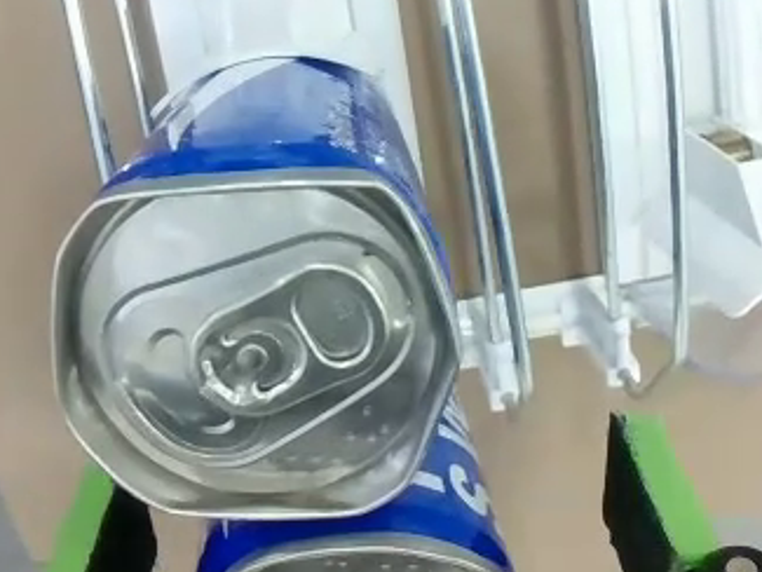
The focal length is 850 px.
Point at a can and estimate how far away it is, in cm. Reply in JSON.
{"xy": [256, 317], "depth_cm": 9.8}
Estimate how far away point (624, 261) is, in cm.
24.5
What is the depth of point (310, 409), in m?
0.102
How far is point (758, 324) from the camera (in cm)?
26.4
